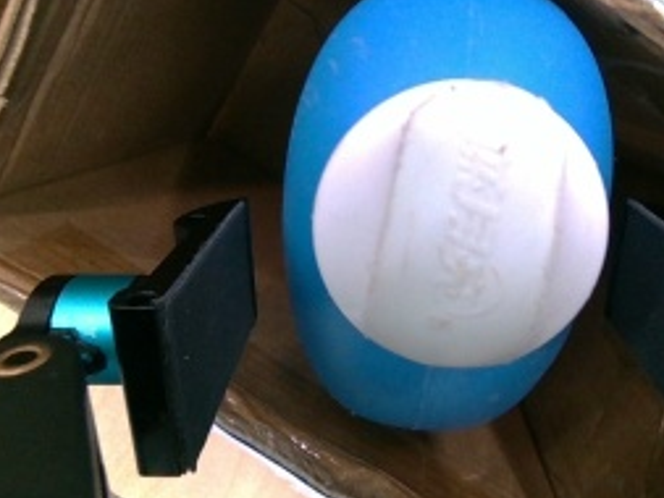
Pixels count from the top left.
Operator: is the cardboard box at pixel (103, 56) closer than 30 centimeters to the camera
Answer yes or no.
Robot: Yes
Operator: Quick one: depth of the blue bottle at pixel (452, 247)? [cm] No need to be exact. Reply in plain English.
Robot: The camera is separated from the blue bottle at pixel (452, 247) by 9 centimeters.
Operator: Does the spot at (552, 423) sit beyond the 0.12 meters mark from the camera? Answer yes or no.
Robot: Yes
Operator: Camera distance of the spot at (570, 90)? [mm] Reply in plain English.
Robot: The spot at (570, 90) appears at a camera distance of 91 millimeters.
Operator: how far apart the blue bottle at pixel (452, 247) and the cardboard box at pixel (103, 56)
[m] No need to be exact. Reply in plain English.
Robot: The 3D distance between the blue bottle at pixel (452, 247) and the cardboard box at pixel (103, 56) comes to 0.09 meters.
